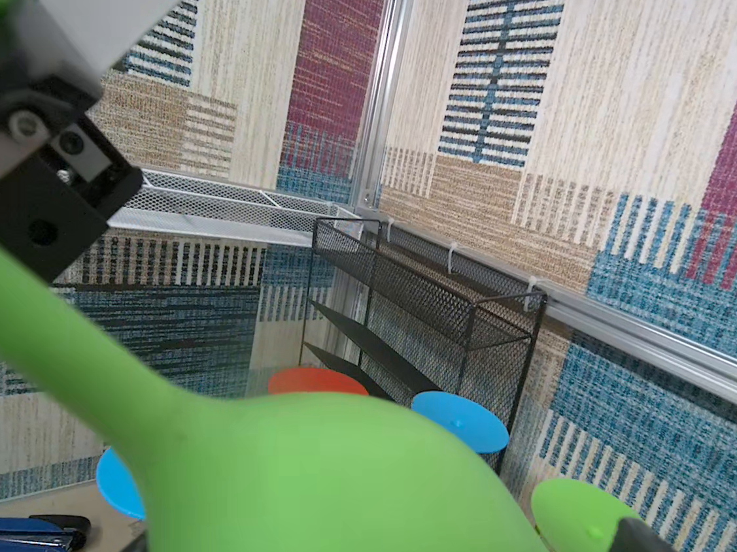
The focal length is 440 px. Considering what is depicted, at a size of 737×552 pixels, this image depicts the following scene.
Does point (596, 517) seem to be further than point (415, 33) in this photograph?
No

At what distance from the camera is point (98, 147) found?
14.2 cm

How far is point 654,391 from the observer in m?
0.433

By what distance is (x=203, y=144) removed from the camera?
0.642 m

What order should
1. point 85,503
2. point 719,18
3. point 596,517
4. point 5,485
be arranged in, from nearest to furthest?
point 596,517
point 719,18
point 85,503
point 5,485

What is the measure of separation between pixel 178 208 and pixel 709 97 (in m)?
0.606

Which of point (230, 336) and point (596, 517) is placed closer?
point (596, 517)

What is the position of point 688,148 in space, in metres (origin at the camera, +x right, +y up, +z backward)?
(0.305, 0.113, -0.406)

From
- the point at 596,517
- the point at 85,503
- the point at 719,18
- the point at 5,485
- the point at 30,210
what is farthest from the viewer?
the point at 5,485

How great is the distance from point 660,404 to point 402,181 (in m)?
0.475

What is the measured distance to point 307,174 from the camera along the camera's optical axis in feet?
2.451

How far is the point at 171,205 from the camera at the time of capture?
602mm

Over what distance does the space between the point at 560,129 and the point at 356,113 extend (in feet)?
1.196

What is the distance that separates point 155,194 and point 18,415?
0.328 m

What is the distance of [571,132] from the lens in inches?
19.72

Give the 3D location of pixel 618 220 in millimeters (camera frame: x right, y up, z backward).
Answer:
(268, 55, -459)

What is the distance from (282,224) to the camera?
70.2cm

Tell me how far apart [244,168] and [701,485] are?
0.672 meters

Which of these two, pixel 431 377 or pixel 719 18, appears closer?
pixel 719 18

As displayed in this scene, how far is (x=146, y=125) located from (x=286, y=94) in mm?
199

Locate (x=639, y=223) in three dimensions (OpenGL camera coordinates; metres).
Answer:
(0.281, 0.050, -0.442)

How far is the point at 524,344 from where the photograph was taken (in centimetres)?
55.0

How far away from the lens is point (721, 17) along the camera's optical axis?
0.386m
